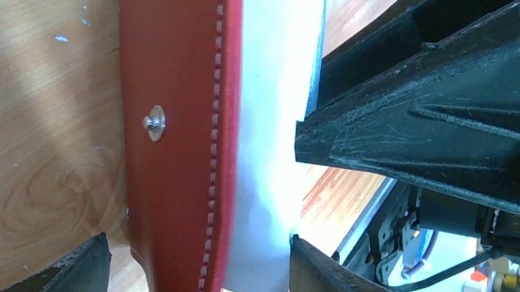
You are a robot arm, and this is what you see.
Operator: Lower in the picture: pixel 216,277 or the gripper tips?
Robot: pixel 216,277
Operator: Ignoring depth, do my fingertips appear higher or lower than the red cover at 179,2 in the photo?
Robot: lower
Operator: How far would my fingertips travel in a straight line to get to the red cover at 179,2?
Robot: 82 mm
